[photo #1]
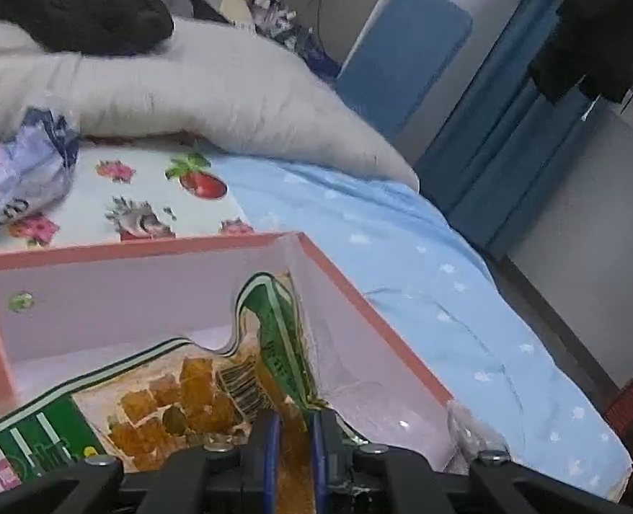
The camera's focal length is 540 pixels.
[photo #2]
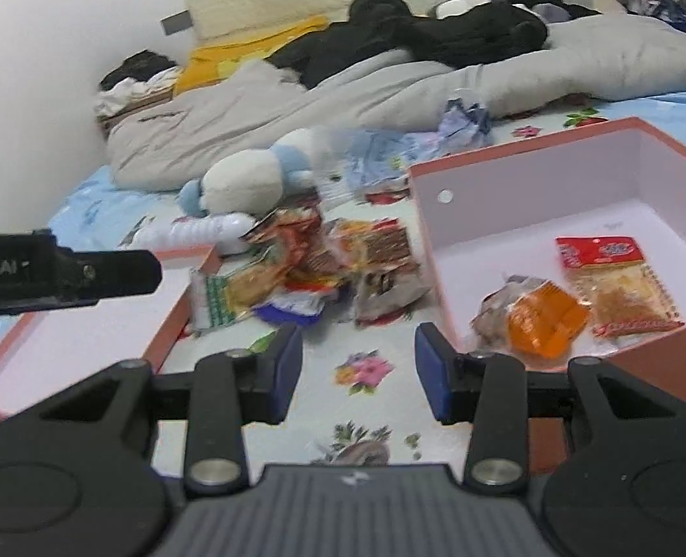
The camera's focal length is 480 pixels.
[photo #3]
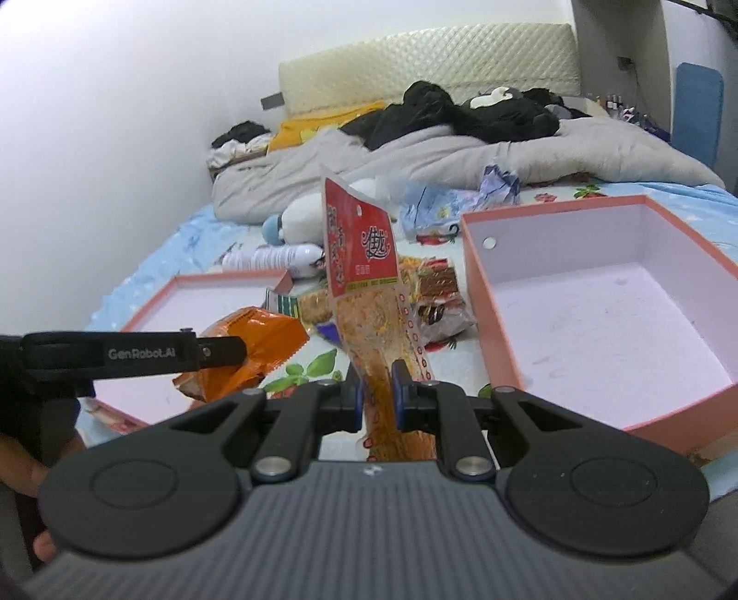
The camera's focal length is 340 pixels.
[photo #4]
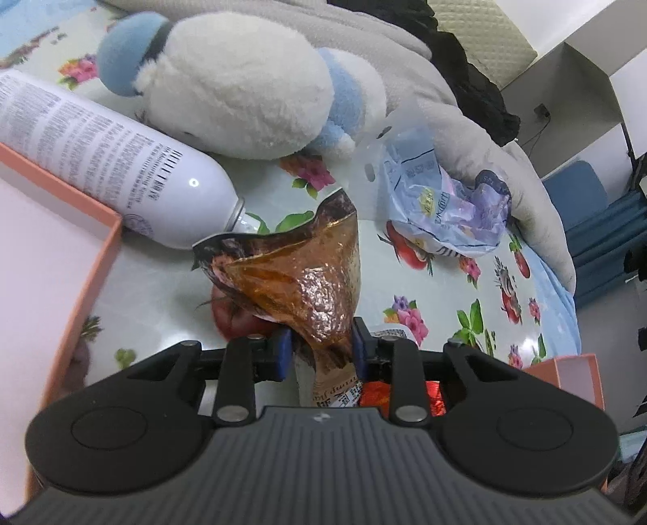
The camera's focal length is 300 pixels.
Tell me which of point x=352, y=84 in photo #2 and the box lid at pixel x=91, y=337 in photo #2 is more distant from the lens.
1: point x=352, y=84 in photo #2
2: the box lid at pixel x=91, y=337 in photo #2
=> 1
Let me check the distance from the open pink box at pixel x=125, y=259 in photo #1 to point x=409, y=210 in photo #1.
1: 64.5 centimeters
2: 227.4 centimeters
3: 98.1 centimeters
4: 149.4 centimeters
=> 1
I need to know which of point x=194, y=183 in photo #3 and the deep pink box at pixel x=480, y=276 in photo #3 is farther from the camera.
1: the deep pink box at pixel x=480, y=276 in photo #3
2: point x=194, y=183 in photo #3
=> 2
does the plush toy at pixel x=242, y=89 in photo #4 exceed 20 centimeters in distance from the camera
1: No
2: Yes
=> 1
